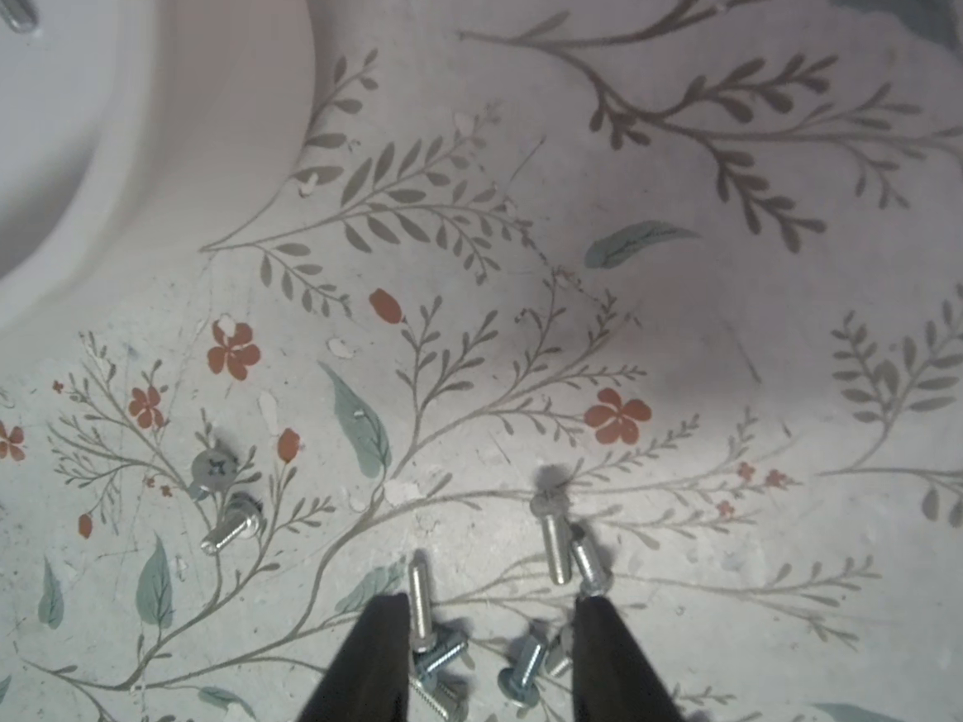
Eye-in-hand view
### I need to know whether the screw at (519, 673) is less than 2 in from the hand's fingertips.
Nope

